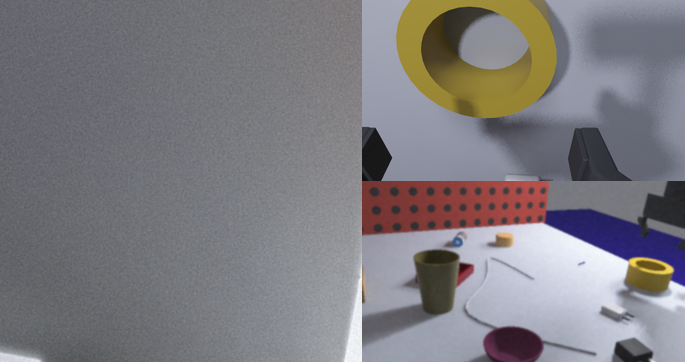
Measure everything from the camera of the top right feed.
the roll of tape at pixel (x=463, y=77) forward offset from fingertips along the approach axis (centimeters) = 9.2
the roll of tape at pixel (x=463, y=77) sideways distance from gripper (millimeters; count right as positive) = -28
